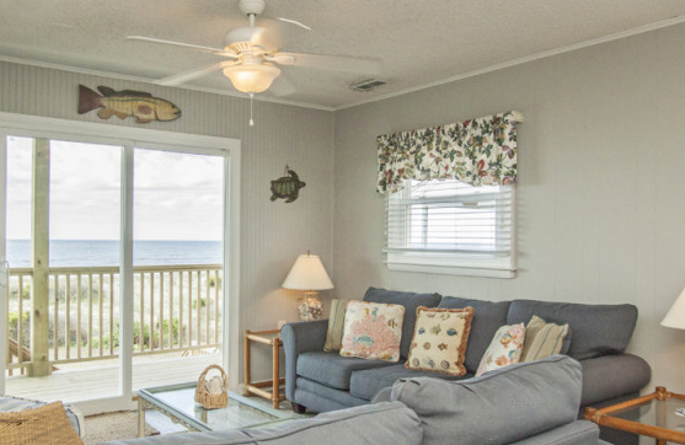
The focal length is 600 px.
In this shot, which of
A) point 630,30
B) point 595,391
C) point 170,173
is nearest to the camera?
point 595,391

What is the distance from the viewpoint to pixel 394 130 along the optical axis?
4.98m

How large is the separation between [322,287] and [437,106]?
1.66 meters

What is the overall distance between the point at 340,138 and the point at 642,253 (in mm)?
2775

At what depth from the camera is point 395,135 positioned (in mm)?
4873

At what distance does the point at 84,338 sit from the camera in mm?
4243

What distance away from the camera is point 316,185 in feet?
17.9

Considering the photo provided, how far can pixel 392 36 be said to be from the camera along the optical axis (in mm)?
3586

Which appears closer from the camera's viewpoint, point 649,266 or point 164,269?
point 649,266

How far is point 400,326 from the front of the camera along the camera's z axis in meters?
4.13

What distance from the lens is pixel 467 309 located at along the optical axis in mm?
3785

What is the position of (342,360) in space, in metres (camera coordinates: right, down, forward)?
(0.00, 0.91, 3.94)

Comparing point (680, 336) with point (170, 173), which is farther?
point (170, 173)

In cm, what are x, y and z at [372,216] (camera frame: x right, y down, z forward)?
(24, -4, 514)

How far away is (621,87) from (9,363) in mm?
4227

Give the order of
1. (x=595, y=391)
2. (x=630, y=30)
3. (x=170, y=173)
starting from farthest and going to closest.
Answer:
1. (x=170, y=173)
2. (x=630, y=30)
3. (x=595, y=391)

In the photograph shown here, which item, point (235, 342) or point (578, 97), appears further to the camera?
point (235, 342)

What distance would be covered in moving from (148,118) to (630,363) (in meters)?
3.53

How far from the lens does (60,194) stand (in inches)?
162

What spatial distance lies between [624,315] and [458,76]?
2.03 meters

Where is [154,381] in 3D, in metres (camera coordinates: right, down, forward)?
(-1.46, 1.24, 4.53)

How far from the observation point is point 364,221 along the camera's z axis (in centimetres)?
521

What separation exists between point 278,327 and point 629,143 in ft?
9.74
